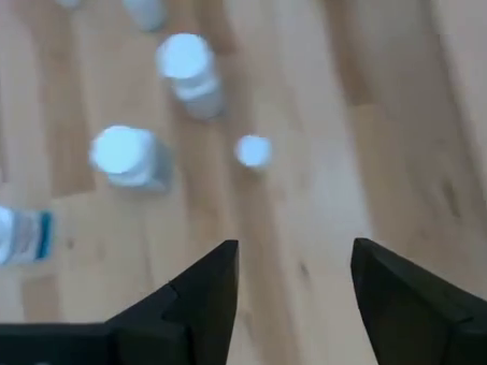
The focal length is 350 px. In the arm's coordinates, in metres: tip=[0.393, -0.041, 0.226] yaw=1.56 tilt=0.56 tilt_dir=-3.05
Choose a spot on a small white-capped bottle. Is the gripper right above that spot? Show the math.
Small white-capped bottle: at (184, 53)
Where the gripper would land: (287, 264)
Offset right in the picture ~ -0.084 m
Offset up in the picture ~ 0.167 m
Picture right, in the arm's axes = (cos(yaw), sin(yaw)) = (cos(1.56), sin(1.56)) = (0.011, 1.000)
Picture up, in the arm's axes = (-sin(yaw), cos(yaw)) = (-1.000, 0.011)
Move = offset right * picture right + offset up * picture up = -0.084 * (0.011, 1.000) + 0.167 * (-1.000, 0.011) = (-0.168, -0.082) m
Target = tip + move = (0.393, -0.041) + (-0.168, -0.082) = (0.225, -0.123) m
Distance to move = sqrt((-0.168)**2 + (-0.082)**2) = 0.187 m
Lined up (within 0.02 m)? 0.187 >= 0.02, so no
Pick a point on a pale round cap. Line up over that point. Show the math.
Pale round cap: at (253, 148)
Where the gripper would land: (287, 264)
Offset right in the picture ~ -0.029 m
Offset up in the picture ~ 0.095 m
Picture right, in the arm's axes = (cos(yaw), sin(yaw)) = (cos(1.56), sin(1.56)) = (0.011, 1.000)
Picture up, in the arm's axes = (-sin(yaw), cos(yaw)) = (-1.000, 0.011)
Move = offset right * picture right + offset up * picture up = -0.029 * (0.011, 1.000) + 0.095 * (-1.000, 0.011) = (-0.095, -0.028) m
Target = tip + move = (0.393, -0.041) + (-0.095, -0.028) = (0.298, -0.069) m
Distance to move = sqrt((-0.095)**2 + (-0.028)**2) = 0.099 m
Lined up before the move (within 0.02 m)? 0.099 >= 0.02, so no
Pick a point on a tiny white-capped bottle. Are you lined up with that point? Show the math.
Tiny white-capped bottle: at (128, 155)
Where the gripper would land: (287, 264)
Offset right in the picture ~ -0.125 m
Offset up in the picture ~ 0.083 m
Picture right, in the arm's axes = (cos(yaw), sin(yaw)) = (cos(1.56), sin(1.56)) = (0.011, 1.000)
Picture up, in the arm's axes = (-sin(yaw), cos(yaw)) = (-1.000, 0.011)
Move = offset right * picture right + offset up * picture up = -0.125 * (0.011, 1.000) + 0.083 * (-1.000, 0.011) = (-0.084, -0.124) m
Target = tip + move = (0.393, -0.041) + (-0.084, -0.124) = (0.309, -0.165) m
Distance to move = sqrt((-0.084)**2 + (-0.124)**2) = 0.150 m
Lined up (within 0.02 m)? 0.150 >= 0.02, so no
